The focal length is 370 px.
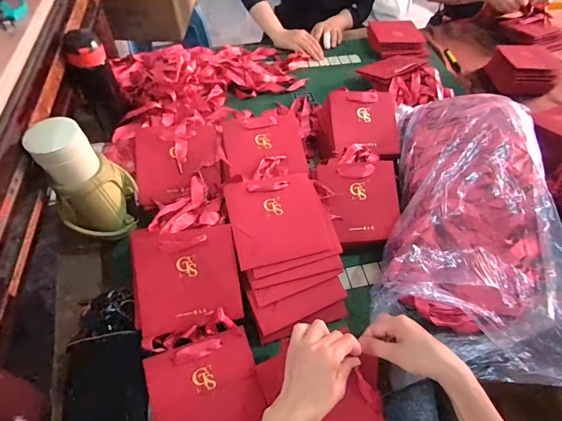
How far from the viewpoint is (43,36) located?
2.036 feet

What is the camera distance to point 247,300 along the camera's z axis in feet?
1.824

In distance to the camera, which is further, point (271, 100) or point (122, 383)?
point (271, 100)

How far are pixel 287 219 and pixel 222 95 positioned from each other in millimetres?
445

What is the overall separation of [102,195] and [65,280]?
161mm

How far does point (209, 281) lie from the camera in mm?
583

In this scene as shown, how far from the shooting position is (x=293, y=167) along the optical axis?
0.654 m

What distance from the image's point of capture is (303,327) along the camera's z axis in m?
0.468

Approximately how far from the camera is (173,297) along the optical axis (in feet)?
1.843

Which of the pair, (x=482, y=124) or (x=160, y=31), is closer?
(x=482, y=124)

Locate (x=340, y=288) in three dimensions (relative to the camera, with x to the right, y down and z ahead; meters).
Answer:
(0.094, 0.122, 0.568)

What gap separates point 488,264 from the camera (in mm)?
551

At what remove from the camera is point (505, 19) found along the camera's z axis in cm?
107.8

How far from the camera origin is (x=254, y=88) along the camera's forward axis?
0.919 meters

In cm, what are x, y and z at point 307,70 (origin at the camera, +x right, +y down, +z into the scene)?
(7.5, -38.3, 101.1)

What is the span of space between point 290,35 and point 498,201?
0.726m

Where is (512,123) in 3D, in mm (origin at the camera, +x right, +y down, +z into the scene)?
(421, -158, 636)

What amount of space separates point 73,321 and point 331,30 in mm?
962

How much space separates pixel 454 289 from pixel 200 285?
40.4cm

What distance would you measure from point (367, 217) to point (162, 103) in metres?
0.490

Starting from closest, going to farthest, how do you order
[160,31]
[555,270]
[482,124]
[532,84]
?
[555,270] → [482,124] → [532,84] → [160,31]

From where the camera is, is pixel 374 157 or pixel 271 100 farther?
pixel 271 100

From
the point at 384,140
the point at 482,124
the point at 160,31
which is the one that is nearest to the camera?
the point at 482,124
